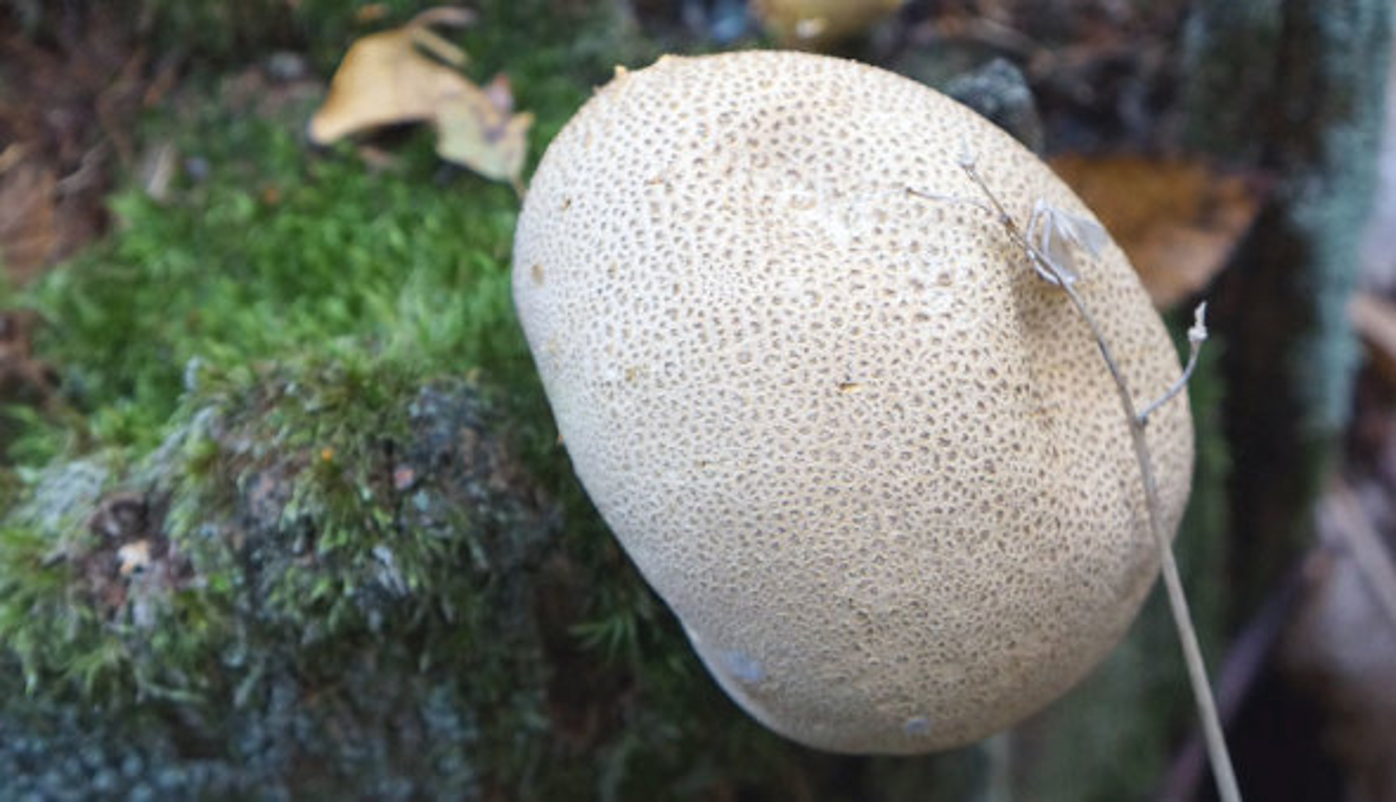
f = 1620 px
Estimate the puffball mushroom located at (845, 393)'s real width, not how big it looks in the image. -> Side to side, the width of the puffball mushroom located at (845, 393) is about 53 mm.
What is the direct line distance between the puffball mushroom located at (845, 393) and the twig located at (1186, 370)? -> The vector from the puffball mushroom located at (845, 393) to the twig located at (1186, 370) has a length of 33 mm.
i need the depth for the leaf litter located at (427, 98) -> Along the camera's viewing axis, the leaf litter located at (427, 98) is 207 mm out.
